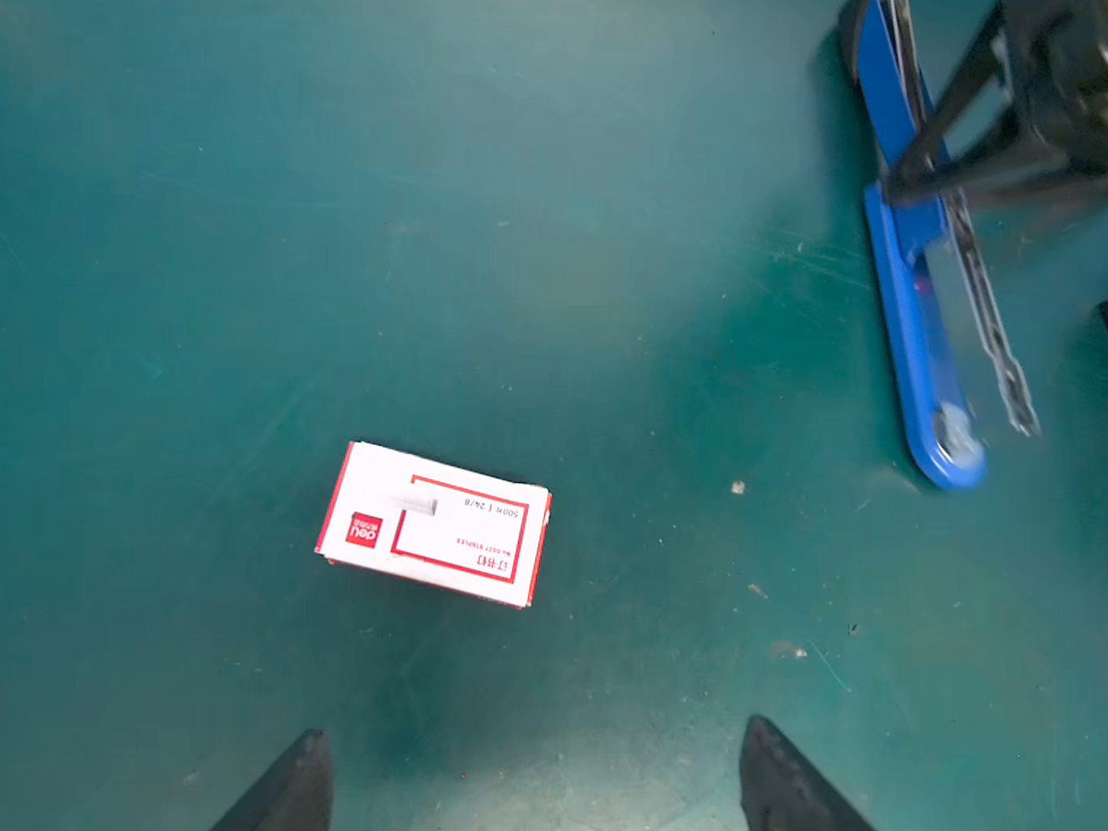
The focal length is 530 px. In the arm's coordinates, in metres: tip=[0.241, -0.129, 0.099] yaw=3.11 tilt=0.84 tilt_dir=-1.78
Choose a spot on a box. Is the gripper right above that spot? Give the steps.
Box: pixel (428, 522)
Spot straight below the gripper: (474, 691)
Error right in the picture ≈ -0.019 m
Error up in the picture ≈ 0.049 m
Picture right, in the arm's axes = (cos(yaw), sin(yaw)) = (cos(3.11), sin(3.11)) = (-1.000, 0.032)
Picture up, in the arm's axes = (-sin(yaw), cos(yaw)) = (-0.032, -1.000)
Move = error right × picture right + error up × picture up = -0.019 × (-1.000, 0.032) + 0.049 × (-0.032, -1.000) = (0.017, -0.050) m
New position = tip + move = (0.241, -0.129) + (0.017, -0.050) = (0.258, -0.179) m
Distance to move = √(0.017² + (-0.050)²) = 0.053 m
Lined up (within 0.02 m)? 0.053 ≥ 0.02, so no
